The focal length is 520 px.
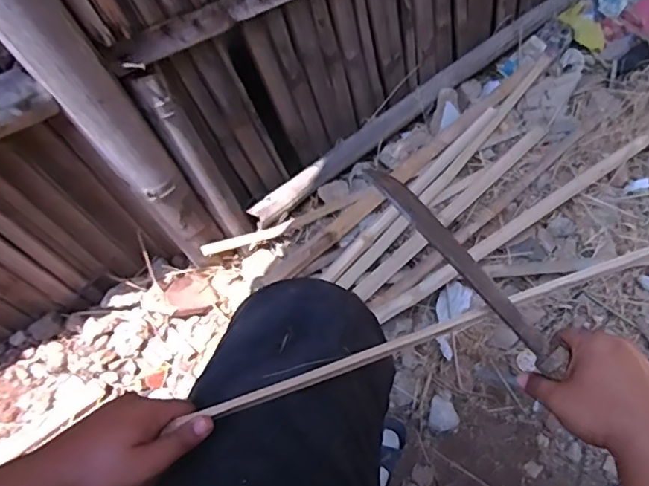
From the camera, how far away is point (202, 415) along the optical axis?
0.450 m

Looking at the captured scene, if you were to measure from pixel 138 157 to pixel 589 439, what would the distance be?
691 millimetres

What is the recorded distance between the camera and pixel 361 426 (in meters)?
0.469

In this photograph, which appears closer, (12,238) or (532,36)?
(12,238)

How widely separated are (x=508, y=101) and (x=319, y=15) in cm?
44.2

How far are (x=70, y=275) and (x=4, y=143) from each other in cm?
25.6

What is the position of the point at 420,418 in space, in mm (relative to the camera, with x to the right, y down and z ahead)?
(160, 290, 801)

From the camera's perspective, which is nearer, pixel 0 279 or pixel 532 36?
pixel 0 279

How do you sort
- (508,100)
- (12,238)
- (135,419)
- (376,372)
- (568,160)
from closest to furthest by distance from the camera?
(135,419), (376,372), (12,238), (568,160), (508,100)

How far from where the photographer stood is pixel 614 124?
101.8 cm

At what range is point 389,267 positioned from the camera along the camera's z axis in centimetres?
90.5

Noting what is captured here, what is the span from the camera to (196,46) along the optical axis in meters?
0.795

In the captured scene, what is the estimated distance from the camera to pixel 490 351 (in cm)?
83.4

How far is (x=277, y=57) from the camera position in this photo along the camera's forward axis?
90.0 cm

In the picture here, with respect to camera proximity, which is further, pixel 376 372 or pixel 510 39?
pixel 510 39

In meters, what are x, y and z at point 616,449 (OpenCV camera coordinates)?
(0.201, 0.141, 0.309)

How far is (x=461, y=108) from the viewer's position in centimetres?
109.6

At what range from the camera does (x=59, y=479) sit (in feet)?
1.332

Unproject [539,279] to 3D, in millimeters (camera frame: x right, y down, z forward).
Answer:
(390, 66, 874)

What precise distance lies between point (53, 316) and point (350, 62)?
0.672 metres

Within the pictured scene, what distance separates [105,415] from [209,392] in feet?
0.279

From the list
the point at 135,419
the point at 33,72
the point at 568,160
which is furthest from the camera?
the point at 568,160

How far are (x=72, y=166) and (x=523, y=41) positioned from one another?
36.74 inches
